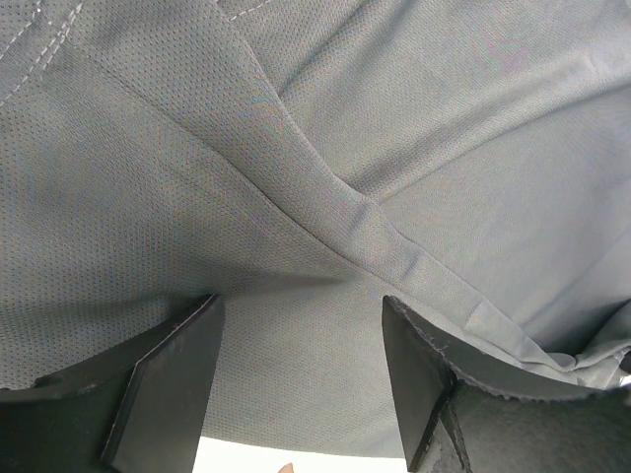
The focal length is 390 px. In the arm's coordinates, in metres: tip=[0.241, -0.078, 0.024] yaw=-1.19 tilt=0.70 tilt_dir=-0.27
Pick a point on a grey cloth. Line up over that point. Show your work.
Grey cloth: pixel (303, 160)
Where the gripper would land: (283, 286)
Gap right in the picture ≈ 0.007 m
Gap up in the picture ≈ 0.052 m
Picture right, in the arm's axes = (cos(yaw), sin(yaw)) = (cos(-1.19), sin(-1.19)) = (0.372, -0.928)
Picture up, in the arm's axes = (-sin(yaw), cos(yaw)) = (0.928, 0.372)
Move = gap right × picture right + gap up × picture up = 0.007 × (0.372, -0.928) + 0.052 × (0.928, 0.372) = (0.051, 0.013) m
New position = tip + move = (0.241, -0.078) + (0.051, 0.013) = (0.292, -0.065) m
Length of the move = √(0.051² + 0.013²) = 0.053 m
Already lined up (within 0.02 m)? 0.053 ≥ 0.02, so no
